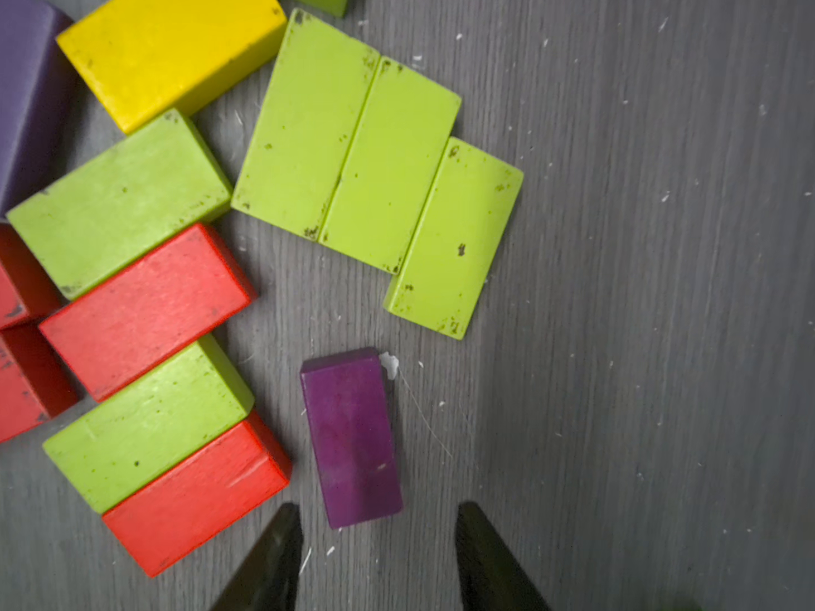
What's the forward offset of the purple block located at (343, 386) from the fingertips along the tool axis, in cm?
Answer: 4.3 centimetres in the pointing direction.
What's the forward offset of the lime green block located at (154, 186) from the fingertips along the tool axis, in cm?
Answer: 5.6 centimetres in the pointing direction.
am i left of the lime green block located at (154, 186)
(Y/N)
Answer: N.
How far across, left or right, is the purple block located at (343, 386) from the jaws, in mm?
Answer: Just about 16 millimetres to the left.
